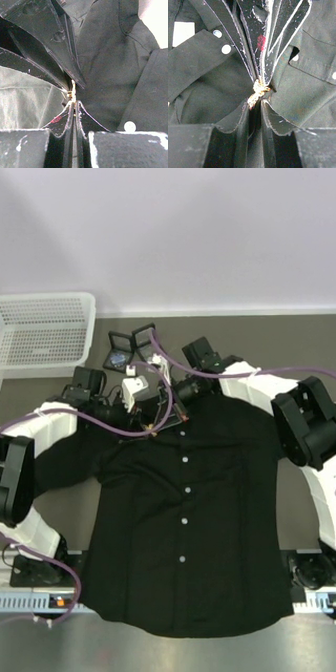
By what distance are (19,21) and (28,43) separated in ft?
0.150

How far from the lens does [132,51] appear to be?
0.565 ft

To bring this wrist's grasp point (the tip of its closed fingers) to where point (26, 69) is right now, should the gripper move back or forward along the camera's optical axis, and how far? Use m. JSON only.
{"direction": "back", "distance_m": 0.037}

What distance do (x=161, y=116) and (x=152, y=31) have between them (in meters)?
0.108

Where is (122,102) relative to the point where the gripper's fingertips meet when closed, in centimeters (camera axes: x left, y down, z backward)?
(-5.8, 0.1, -2.2)

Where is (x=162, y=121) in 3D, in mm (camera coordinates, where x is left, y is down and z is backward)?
(-82, 39, -145)

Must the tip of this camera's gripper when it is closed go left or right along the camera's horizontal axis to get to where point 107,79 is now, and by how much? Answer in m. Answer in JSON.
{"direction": "right", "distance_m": 0.042}

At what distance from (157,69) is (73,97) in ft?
0.319

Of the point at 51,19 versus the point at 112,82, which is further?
the point at 112,82

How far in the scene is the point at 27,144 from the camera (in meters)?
0.031

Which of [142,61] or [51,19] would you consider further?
[142,61]

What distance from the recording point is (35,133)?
3.4 cm

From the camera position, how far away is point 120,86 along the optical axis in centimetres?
17.6

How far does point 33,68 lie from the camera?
113 millimetres

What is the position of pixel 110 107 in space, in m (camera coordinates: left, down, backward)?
(-0.035, 0.031, -0.181)

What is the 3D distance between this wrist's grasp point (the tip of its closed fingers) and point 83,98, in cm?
5.8

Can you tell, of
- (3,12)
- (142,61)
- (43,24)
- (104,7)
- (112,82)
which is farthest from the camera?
(104,7)

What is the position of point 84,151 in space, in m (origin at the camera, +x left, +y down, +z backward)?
(0.000, 0.024, -0.050)

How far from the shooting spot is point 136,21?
0.589 ft

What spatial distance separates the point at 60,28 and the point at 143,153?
85 mm

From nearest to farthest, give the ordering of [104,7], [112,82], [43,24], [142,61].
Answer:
[43,24] < [142,61] < [112,82] < [104,7]

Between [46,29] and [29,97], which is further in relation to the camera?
[29,97]

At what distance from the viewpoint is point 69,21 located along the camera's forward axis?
0.145m

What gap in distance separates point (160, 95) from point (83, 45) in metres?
0.125

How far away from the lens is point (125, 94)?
6.71 inches

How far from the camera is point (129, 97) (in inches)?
6.54

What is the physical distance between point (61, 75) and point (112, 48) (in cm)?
8.6
